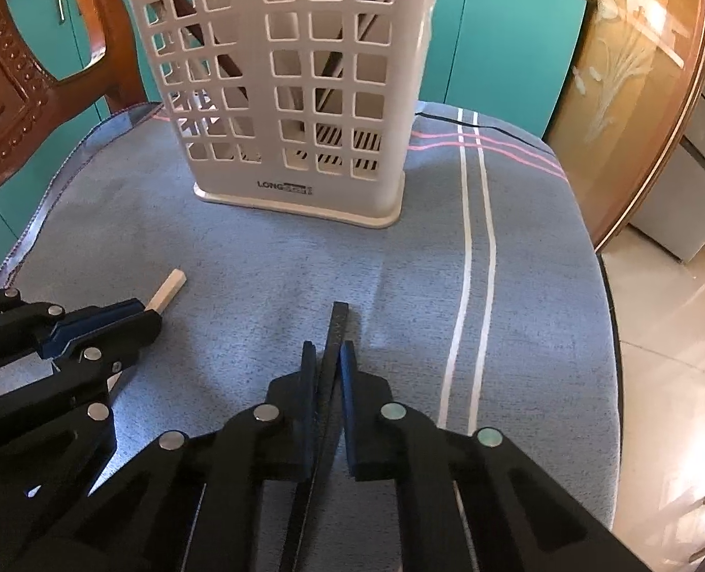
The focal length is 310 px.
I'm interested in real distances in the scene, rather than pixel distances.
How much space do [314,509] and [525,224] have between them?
185 mm

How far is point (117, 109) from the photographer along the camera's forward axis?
21.1 cm

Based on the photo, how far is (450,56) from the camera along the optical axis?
854 millimetres

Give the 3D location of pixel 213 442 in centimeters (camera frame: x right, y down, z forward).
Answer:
(-3.7, 4.3, 7.2)

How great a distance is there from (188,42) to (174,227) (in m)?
0.110

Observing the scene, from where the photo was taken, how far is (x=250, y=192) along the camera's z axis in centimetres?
17.5

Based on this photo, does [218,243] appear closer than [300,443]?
No

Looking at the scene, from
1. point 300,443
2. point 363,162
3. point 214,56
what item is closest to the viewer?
point 300,443

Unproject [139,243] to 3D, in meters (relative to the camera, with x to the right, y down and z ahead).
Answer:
(-0.128, -0.025, 0.157)

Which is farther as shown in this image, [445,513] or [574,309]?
[574,309]

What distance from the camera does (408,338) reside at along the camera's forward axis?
137 millimetres

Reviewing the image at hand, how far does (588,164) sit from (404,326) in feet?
3.070

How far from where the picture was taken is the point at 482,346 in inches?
5.27

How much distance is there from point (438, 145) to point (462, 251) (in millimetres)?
96

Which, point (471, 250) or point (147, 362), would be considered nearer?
point (147, 362)

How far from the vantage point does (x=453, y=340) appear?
5.36 inches

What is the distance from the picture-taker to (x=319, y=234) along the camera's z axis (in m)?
0.169

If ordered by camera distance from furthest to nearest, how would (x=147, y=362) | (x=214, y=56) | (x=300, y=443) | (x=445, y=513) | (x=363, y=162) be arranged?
(x=363, y=162), (x=147, y=362), (x=214, y=56), (x=300, y=443), (x=445, y=513)

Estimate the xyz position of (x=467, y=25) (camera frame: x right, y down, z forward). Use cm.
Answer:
(41.6, -87.4, 73.1)

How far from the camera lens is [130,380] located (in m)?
0.115

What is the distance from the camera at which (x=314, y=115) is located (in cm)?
12.4

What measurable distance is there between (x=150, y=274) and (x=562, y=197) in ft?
0.907

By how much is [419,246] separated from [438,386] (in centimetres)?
7.6
